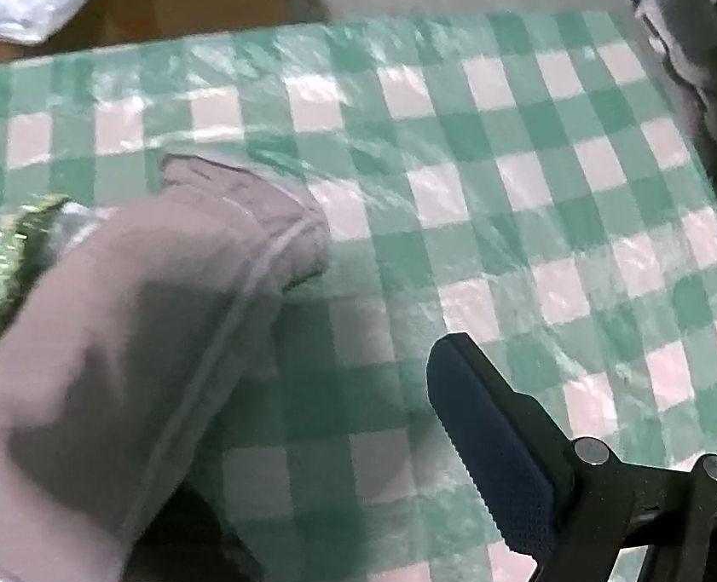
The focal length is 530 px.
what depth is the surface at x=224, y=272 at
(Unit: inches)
8.3 in
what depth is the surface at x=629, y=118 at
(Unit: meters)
0.325 m
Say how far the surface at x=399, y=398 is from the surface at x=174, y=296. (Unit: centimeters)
12.4 cm
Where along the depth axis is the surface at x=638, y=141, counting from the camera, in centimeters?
32.1 cm
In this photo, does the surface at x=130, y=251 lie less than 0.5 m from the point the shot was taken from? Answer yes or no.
yes
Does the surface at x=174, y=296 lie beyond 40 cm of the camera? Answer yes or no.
no
